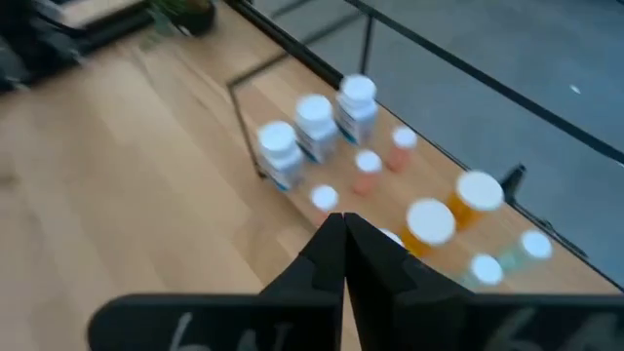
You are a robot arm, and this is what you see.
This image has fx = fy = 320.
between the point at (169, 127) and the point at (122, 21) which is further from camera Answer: point at (122, 21)
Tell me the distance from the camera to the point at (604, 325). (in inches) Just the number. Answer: 1.4
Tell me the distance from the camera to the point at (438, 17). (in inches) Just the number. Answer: 80.1
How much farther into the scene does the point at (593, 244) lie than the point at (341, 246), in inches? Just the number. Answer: 45.6
